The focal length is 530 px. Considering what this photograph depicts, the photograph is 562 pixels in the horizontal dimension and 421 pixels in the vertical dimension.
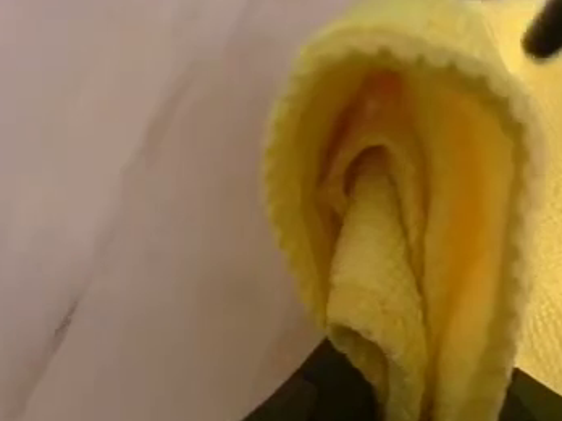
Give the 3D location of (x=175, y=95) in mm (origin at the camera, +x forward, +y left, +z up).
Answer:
(141, 26, 29)

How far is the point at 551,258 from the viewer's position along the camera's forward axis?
0.119 metres

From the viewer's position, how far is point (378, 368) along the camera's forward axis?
72 millimetres

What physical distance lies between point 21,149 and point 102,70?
1.07 inches

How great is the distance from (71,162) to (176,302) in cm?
4.1

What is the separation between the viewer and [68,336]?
4.82 inches

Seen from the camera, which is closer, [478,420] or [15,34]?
[478,420]

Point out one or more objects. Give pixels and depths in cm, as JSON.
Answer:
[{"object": "yellow towel", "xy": [420, 321], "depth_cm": 7.4}]

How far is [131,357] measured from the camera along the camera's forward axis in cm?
12.4

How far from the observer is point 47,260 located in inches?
4.94

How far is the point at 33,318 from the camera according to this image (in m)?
0.122

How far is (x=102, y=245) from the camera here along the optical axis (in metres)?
0.129

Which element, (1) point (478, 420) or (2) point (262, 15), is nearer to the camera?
(1) point (478, 420)

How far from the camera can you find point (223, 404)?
0.125 meters

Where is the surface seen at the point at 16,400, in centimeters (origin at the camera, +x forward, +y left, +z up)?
(11.7, 5.5, -4.1)

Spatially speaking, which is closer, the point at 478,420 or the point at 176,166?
the point at 478,420

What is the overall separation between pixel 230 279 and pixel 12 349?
0.049 m

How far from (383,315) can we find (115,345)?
2.92 inches
